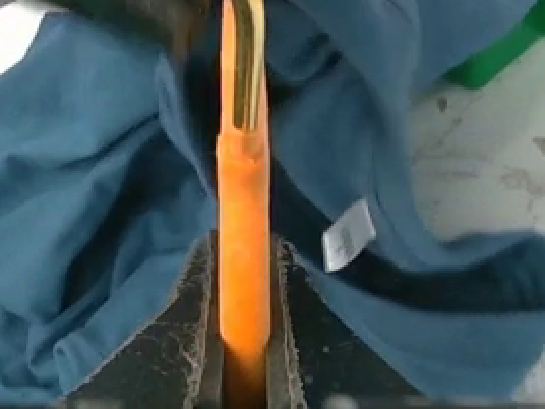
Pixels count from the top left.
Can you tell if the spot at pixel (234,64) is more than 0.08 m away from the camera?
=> Yes
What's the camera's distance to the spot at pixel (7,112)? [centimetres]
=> 39.8 cm, roughly.
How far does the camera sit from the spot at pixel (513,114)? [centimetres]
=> I'd estimate 41.0 cm.
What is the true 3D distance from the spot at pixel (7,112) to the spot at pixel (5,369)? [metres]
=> I get 0.125 m.
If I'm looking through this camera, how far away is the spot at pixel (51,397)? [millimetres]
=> 364 mm, roughly.
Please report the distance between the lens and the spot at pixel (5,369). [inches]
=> About 14.9 in from the camera.
